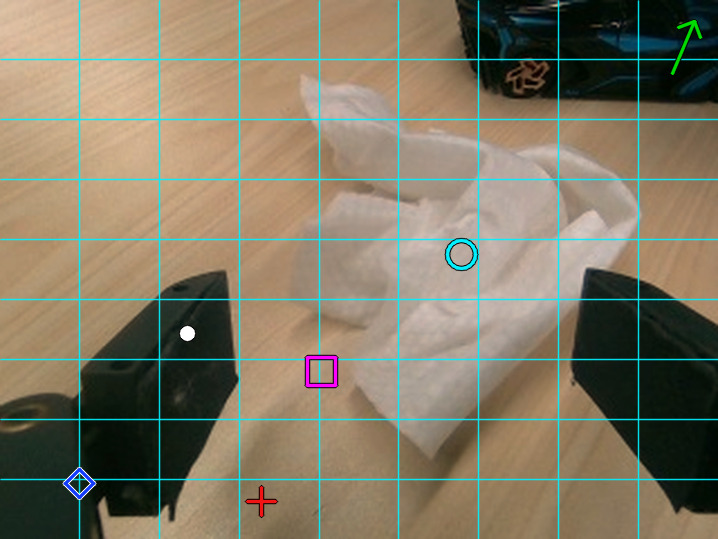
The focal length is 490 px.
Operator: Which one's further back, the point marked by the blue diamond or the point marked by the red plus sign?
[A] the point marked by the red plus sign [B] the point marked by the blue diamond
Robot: [A]
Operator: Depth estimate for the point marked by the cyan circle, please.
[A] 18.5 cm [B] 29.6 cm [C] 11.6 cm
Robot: [C]
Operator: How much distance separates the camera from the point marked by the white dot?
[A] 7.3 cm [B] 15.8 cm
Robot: [A]
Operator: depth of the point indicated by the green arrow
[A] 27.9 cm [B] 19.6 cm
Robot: [B]
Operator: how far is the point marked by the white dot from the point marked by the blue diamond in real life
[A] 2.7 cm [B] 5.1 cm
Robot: [A]
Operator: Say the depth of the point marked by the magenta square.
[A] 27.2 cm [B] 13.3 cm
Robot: [B]
